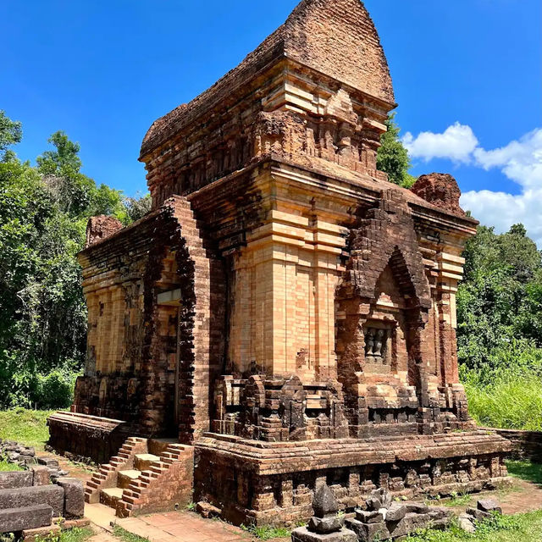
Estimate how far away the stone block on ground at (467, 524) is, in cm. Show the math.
Endpoints: (464, 513), (465, 531)
Physical span ≈ 26.5 cm
Span in the image = √((465 - 464)² + (531 - 513)²) = 18 px
Focal length ≈ 570 px
Depth = focal length × physical span / span in the image = 570 × 26.5 / 18 = 839.2 cm
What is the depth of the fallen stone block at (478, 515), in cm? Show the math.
Endpoints: (465, 511), (490, 517)
Physical span ≈ 38.7 cm
Span in the image = √((490 - 465)² + (517 - 511)²) = 26 px
Depth = focal length × physical span / span in the image = 570 × 38.7 / 26 = 848.4 cm
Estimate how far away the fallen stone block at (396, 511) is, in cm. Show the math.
Endpoints: (385, 512), (406, 512)
Physical span ≈ 29.0 cm
Span in the image = 406 - 385 = 21 px
Depth = focal length × physical span / span in the image = 570 × 29.0 / 21 = 787.1 cm
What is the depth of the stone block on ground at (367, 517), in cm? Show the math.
Endpoints: (355, 516), (383, 517)
Physical span ≈ 37.3 cm
Span in the image = √((383 - 355)² + (517 - 516)²) = 28 px
Depth = focal length × physical span / span in the image = 570 × 37.3 / 28 = 759.3 cm
